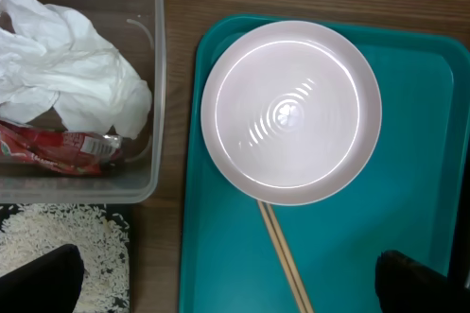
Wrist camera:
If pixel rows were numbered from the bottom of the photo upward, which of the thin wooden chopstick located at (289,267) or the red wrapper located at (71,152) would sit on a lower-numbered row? the thin wooden chopstick
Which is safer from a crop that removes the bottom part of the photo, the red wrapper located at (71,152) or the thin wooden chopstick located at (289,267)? the red wrapper
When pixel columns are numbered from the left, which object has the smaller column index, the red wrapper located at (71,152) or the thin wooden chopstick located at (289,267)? the red wrapper
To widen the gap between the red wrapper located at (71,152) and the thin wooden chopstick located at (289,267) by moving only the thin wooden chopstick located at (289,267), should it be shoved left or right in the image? right
